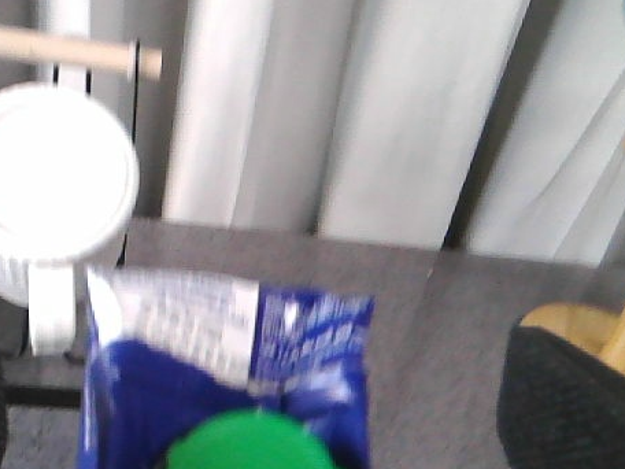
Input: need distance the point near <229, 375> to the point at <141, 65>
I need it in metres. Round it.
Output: 0.27 meters
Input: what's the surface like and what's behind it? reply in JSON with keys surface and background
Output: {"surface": "dark grey speckled top", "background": "pale hanging curtain"}
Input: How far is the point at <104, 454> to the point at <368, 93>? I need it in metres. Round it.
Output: 0.45 meters
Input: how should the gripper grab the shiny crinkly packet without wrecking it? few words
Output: gently, with a light squeeze
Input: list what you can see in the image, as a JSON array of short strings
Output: ["blue and white packet", "round green object", "white mug", "wooden rod", "grey-white curtain", "dark gripper part", "round light-wood object"]
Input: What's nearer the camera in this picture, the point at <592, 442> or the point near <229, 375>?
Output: The point at <592, 442>
